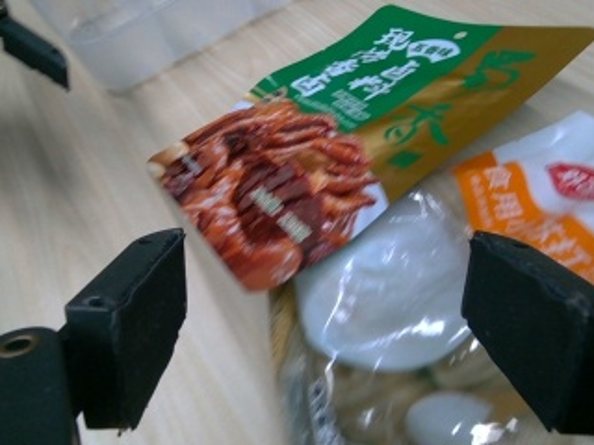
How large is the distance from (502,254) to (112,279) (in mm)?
77

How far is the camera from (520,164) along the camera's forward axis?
0.206 metres

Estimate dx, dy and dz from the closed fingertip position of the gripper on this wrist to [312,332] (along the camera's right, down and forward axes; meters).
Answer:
(0.001, 0.037, 0.047)

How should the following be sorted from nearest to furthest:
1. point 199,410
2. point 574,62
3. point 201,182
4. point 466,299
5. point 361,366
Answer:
point 466,299 → point 361,366 → point 199,410 → point 201,182 → point 574,62

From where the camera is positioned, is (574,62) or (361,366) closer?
(361,366)

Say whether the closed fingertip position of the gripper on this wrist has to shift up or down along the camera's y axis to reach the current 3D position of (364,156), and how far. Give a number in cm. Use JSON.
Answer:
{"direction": "up", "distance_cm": 4.1}

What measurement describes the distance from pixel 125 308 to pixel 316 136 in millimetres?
177

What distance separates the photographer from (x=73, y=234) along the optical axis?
24.7cm

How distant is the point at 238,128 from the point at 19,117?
0.196 m

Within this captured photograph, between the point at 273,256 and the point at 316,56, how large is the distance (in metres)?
0.186

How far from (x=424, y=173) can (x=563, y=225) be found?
2.35 inches

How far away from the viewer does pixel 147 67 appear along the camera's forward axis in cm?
30.7

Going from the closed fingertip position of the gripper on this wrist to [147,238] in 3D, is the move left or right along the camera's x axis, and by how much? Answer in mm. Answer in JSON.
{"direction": "left", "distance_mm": 40}

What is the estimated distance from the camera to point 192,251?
0.231 m

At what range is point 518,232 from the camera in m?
0.183

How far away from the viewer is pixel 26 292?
0.229 m

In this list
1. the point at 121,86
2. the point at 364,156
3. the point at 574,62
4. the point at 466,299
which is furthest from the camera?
the point at 121,86

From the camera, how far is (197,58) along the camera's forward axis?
0.327 meters

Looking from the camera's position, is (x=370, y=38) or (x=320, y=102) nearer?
(x=320, y=102)

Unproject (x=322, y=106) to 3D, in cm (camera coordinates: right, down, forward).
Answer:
(1.5, -7.2, 25.1)

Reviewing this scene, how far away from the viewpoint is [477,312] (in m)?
0.093

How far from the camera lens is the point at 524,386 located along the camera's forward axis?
7.7 cm

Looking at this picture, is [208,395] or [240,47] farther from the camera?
[240,47]

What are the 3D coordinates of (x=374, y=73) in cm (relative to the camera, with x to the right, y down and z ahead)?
(5.1, -10.0, 27.2)

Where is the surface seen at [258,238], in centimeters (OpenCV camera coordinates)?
(-1.8, 0.7, 18.9)

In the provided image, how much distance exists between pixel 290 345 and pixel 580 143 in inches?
7.22

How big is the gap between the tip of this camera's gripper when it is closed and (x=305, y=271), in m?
0.065
